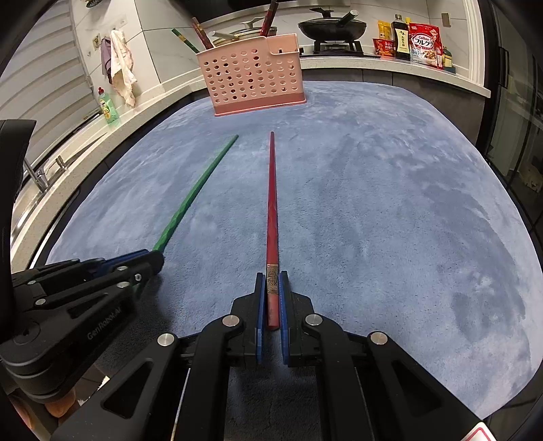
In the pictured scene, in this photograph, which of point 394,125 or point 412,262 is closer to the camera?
point 412,262

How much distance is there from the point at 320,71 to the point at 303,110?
0.47m

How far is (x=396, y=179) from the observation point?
0.549ft

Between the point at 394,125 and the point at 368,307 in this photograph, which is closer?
the point at 368,307

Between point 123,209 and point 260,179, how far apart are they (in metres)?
0.18

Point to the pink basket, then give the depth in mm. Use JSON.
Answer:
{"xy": [253, 76], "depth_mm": 303}

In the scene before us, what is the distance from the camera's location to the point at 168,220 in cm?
18.3

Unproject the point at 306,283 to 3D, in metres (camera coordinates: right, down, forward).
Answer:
(0.020, 0.034, 0.124)

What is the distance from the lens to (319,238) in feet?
0.47

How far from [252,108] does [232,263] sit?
32.8cm

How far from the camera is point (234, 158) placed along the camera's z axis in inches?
9.15

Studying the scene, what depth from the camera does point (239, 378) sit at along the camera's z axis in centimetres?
9.1

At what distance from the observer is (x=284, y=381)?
87 millimetres

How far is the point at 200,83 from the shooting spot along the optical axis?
659 mm

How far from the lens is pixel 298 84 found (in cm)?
31.6

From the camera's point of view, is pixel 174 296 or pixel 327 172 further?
pixel 327 172

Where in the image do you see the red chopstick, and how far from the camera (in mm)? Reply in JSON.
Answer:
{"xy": [272, 210], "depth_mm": 164}

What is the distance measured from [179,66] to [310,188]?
1.09 metres

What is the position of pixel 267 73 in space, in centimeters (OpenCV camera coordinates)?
(-0.9, -27.2, 29.7)
